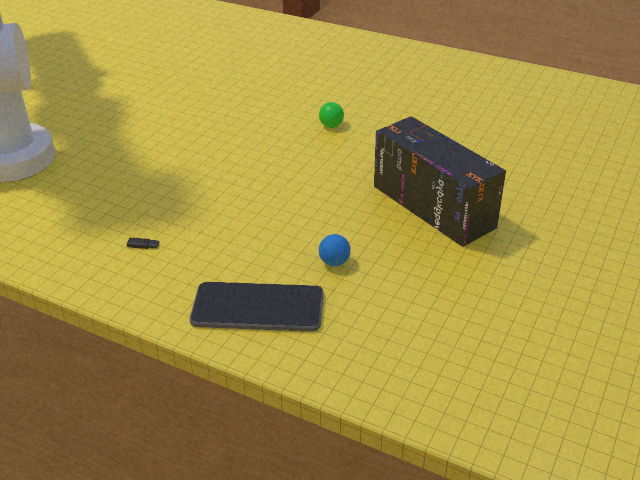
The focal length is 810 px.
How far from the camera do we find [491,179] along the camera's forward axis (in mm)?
991

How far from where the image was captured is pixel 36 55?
1485 mm

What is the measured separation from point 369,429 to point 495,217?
0.367 m

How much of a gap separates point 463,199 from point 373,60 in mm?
544

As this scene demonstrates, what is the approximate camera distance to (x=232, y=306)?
93.5 centimetres

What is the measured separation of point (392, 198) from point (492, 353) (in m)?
0.305

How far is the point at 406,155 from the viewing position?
3.437 ft

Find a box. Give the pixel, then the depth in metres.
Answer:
(438, 180), 1.014 metres

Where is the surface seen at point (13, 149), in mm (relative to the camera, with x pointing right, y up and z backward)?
(-439, 130, -1153)

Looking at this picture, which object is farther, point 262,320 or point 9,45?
point 9,45

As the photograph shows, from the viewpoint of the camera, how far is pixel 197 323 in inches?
36.04

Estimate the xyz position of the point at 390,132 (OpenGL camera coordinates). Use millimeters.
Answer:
(94, 144, -1076)

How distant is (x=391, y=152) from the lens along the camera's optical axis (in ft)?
3.516

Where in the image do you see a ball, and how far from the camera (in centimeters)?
(334, 250), 97.6 centimeters

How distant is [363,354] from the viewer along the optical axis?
0.884 m

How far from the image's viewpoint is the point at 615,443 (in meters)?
0.787

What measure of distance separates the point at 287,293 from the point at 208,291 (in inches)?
3.70

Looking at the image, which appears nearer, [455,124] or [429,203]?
[429,203]

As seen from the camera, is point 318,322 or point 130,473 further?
point 130,473
